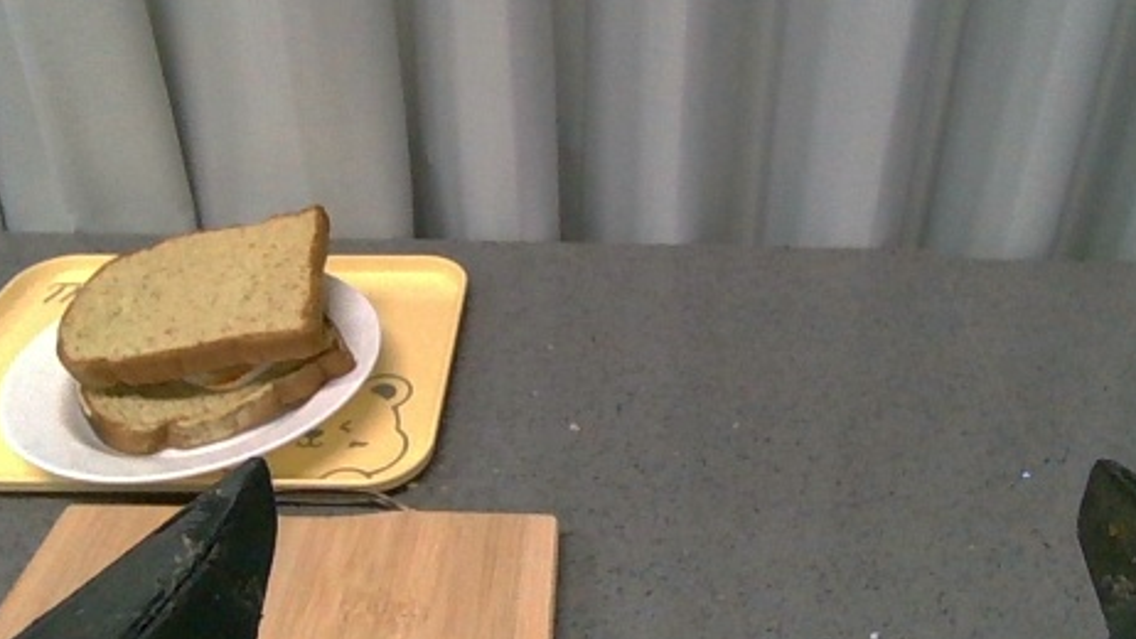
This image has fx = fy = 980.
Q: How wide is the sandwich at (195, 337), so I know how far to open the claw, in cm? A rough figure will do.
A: 13 cm
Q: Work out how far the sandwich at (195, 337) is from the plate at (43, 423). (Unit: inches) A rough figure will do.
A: 4 in
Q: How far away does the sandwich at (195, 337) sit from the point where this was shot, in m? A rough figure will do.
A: 0.49 m
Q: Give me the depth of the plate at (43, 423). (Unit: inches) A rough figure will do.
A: 20 in
